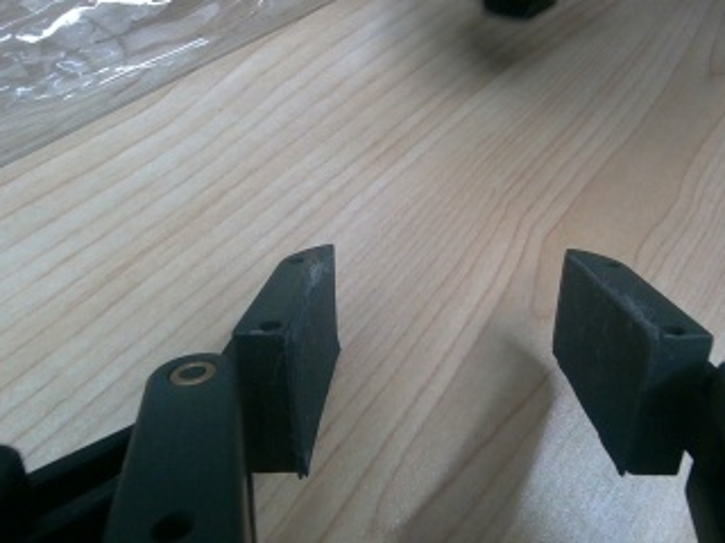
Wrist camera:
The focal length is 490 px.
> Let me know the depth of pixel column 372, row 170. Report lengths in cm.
about 13.5 cm
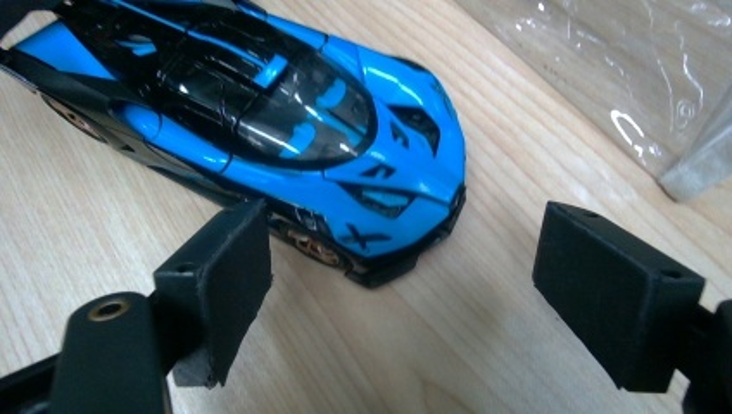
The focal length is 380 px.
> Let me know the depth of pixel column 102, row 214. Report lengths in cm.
about 11.9 cm
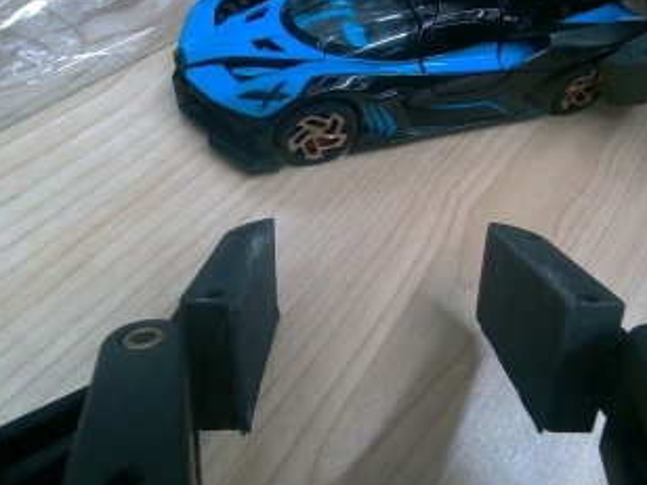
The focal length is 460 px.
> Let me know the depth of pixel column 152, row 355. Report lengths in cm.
about 6.3 cm
